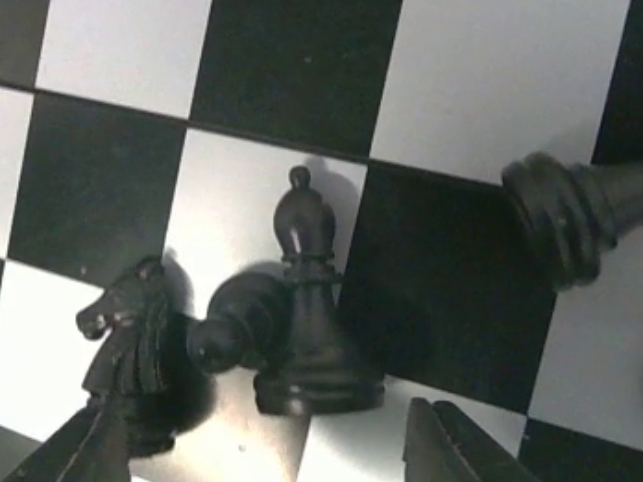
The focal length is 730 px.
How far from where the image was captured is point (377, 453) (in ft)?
0.39

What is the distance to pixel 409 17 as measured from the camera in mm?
111

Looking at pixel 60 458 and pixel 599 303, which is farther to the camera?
pixel 599 303

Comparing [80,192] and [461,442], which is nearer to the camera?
[461,442]

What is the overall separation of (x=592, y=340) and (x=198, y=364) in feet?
0.19

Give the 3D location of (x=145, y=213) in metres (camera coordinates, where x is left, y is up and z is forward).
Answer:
(0.031, 0.005, 0.124)

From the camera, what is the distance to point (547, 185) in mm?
95

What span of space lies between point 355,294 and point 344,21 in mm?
43

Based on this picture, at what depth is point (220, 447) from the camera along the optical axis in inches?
4.93

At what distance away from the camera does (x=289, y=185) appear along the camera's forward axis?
0.387 feet

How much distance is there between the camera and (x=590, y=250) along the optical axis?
0.309ft

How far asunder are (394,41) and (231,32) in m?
0.03

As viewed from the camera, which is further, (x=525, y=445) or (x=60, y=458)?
(x=525, y=445)

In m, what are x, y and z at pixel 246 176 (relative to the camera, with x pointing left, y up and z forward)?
(0.013, 0.011, 0.119)

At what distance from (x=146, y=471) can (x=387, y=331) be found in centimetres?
5.1

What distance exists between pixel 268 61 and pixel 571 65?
46 millimetres

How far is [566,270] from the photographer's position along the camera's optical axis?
95mm

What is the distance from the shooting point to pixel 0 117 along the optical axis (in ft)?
0.42

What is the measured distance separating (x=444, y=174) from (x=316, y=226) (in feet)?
0.07

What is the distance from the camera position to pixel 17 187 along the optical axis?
0.425 feet

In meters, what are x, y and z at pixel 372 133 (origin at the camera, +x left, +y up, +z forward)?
(-0.008, 0.017, 0.114)
